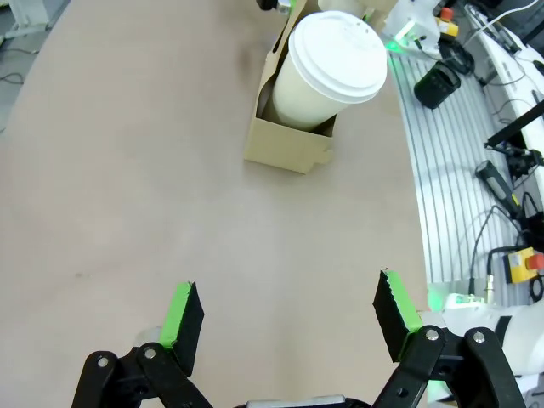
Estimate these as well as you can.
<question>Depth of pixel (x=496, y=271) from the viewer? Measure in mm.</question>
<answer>587 millimeters.</answer>
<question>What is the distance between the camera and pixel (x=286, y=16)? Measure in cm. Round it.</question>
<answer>48 centimeters.</answer>
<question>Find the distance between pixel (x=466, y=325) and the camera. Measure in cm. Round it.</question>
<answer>42 centimeters.</answer>
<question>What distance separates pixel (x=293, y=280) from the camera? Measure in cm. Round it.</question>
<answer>35 centimeters.</answer>
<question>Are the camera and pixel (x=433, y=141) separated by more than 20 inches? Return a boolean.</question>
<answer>True</answer>
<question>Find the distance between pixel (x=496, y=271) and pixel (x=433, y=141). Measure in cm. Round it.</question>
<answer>35 centimeters.</answer>
